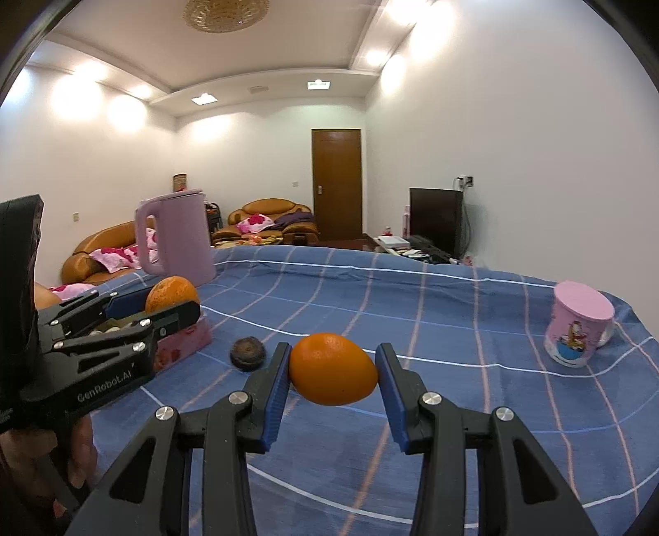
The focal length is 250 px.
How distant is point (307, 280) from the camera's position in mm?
463

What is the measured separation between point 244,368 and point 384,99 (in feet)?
12.158

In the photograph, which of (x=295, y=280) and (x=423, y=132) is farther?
(x=423, y=132)

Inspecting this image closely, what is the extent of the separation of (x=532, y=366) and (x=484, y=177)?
144.7cm

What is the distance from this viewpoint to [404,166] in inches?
98.63

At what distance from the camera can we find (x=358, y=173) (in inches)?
165.19

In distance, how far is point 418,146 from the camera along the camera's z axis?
2.081m

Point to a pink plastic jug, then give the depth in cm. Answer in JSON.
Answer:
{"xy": [177, 239], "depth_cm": 46.3}

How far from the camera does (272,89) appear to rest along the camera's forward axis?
318.7 cm

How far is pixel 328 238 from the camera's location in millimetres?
4531

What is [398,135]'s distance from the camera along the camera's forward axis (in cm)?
252.6

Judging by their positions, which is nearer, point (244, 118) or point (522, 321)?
point (522, 321)

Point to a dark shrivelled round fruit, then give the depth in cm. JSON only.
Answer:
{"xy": [247, 353], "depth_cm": 25.8}

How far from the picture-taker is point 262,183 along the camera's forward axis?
13.223 feet

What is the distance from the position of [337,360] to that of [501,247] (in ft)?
4.832

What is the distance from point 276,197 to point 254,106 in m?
1.799

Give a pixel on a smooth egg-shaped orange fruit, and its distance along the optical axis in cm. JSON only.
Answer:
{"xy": [333, 369], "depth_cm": 10.0}

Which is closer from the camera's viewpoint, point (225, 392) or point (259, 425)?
point (259, 425)

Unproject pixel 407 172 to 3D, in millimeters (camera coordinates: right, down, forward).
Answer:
(807, -1185, 2442)

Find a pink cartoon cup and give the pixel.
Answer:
[578, 330]

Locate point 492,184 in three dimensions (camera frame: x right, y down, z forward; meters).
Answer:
(0.941, -0.584, 1.190)
